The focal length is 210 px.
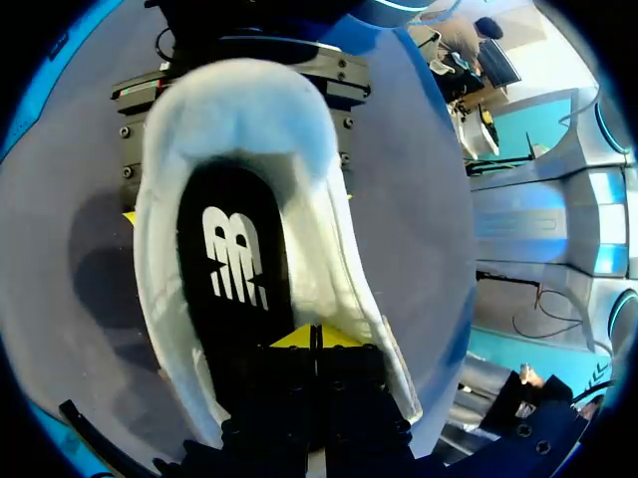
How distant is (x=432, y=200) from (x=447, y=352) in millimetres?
238

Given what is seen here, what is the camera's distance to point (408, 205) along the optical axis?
0.691 feet

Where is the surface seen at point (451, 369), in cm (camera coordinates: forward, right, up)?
(27.3, 24.1, -22.8)

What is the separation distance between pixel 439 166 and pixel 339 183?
9.69 inches

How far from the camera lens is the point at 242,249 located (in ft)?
0.347

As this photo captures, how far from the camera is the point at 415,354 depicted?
0.729 ft

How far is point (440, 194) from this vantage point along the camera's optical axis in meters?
0.238

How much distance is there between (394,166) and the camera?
20.4 centimetres

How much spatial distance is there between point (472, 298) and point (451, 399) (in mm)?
252

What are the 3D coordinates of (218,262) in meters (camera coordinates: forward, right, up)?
(0.100, -0.051, -0.009)

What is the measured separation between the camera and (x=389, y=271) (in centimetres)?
19.8

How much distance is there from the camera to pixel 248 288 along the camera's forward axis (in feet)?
0.356

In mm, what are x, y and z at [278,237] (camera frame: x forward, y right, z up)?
(112, -21, 3)

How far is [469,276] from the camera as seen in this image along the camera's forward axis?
0.276 m

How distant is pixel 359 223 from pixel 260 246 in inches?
4.00

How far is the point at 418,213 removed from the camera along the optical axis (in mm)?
217

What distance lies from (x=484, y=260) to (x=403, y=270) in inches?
22.32

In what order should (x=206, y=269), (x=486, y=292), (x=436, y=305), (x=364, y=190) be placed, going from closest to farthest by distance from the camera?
(x=206, y=269) < (x=364, y=190) < (x=436, y=305) < (x=486, y=292)

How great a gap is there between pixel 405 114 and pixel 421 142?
0.044 m

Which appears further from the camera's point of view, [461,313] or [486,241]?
[486,241]

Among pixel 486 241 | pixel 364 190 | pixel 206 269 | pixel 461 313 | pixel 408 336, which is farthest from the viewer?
pixel 486 241

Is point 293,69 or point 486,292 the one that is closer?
point 293,69
